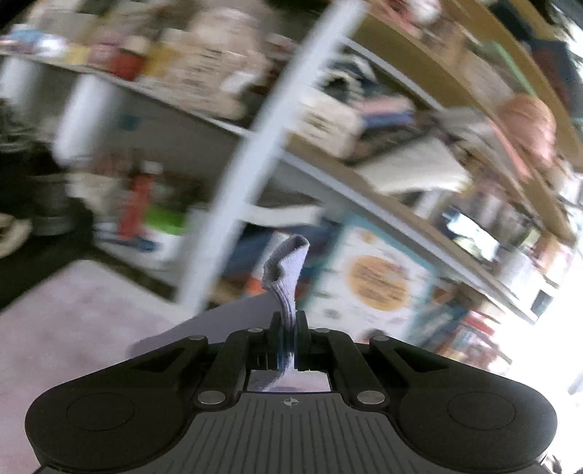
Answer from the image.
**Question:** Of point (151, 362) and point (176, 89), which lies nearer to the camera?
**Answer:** The nearer one is point (151, 362).

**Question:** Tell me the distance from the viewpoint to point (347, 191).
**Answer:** Depth: 52.9cm.

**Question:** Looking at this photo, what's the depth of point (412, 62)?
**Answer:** It's roughly 40.5cm from the lens.

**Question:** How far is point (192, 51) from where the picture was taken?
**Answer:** That's 31.1cm.

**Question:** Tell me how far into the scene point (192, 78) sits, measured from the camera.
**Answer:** The depth is 32.3cm.

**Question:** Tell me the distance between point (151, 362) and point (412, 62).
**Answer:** ~59.8cm

